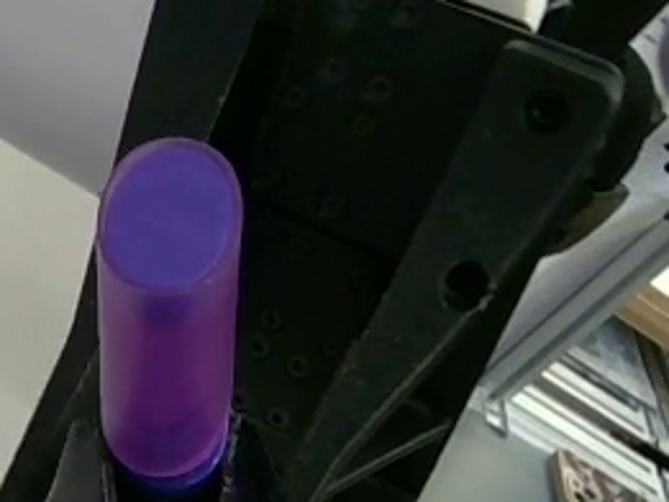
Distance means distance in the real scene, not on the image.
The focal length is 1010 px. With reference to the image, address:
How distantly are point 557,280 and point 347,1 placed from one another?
0.698m

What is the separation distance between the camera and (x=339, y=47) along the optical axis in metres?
0.197

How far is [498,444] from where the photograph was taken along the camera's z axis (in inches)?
34.29

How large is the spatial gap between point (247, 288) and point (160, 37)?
56 millimetres

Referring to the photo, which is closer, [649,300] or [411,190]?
[411,190]

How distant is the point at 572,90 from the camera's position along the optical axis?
18.0 centimetres

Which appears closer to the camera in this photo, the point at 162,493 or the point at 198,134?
the point at 162,493

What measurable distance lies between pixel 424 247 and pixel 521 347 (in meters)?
0.737

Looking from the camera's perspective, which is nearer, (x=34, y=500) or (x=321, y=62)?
(x=34, y=500)

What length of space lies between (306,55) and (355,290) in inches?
1.90

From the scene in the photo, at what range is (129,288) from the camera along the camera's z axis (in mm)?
104

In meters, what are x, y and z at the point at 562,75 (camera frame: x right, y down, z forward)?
(0.038, -0.029, 0.180)

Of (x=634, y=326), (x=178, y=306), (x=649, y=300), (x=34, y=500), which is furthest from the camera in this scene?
(x=634, y=326)

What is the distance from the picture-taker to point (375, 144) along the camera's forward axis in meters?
0.200

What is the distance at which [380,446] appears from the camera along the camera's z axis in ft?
0.647

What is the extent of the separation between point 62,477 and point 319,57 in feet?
0.349

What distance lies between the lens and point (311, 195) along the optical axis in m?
0.206

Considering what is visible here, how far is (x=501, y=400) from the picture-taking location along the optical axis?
91.9 centimetres

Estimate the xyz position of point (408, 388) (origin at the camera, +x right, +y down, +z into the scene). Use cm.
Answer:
(1.3, 2.4, 17.8)

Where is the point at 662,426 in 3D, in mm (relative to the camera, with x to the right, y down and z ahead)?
(340, 186, 1102)

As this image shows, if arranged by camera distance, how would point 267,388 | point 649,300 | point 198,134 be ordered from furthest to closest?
1. point 649,300
2. point 267,388
3. point 198,134

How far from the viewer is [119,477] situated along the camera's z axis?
123 mm

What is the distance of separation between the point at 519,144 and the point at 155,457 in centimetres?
9.1
